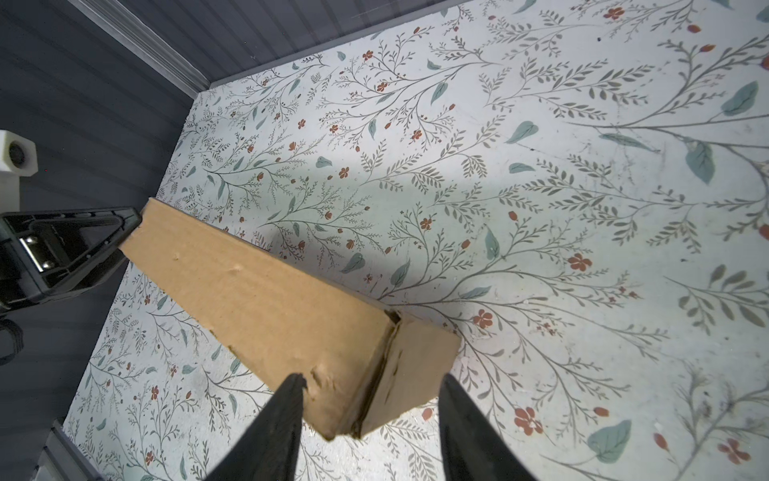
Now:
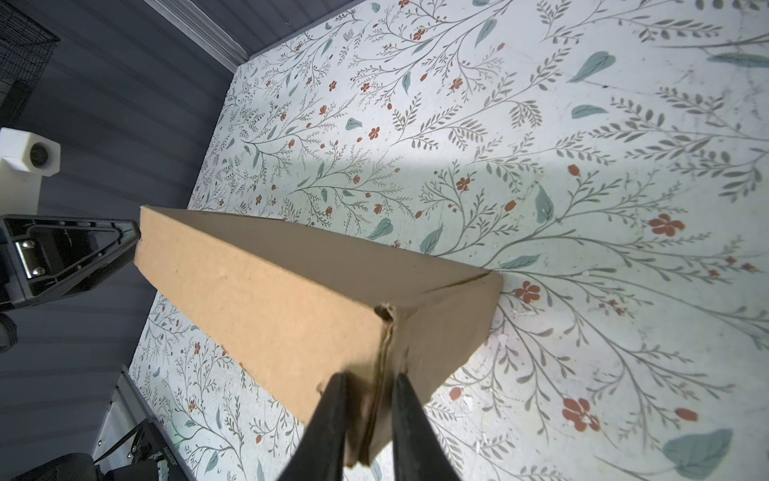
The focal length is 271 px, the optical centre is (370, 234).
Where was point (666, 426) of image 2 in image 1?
[588, 423]
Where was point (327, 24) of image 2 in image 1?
[294, 64]
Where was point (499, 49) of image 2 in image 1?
[451, 109]
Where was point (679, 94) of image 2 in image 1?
[582, 161]
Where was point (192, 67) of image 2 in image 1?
[147, 91]
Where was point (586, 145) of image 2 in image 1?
[521, 196]
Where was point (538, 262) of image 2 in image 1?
[489, 293]
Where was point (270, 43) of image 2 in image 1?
[233, 73]
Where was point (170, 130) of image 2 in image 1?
[120, 155]
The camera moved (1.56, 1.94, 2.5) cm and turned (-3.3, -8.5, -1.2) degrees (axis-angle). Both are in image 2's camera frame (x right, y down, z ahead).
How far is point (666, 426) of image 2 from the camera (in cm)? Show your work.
Match in image 1: (588, 423)
Lens distortion: small, but non-square pixels can throw off triangulation
Estimated depth ≈ 15.2 cm
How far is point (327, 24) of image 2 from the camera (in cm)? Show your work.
Match in image 1: (294, 64)
Lens distortion: small, but non-square pixels can throw off triangulation
Estimated depth ≈ 48.7 cm
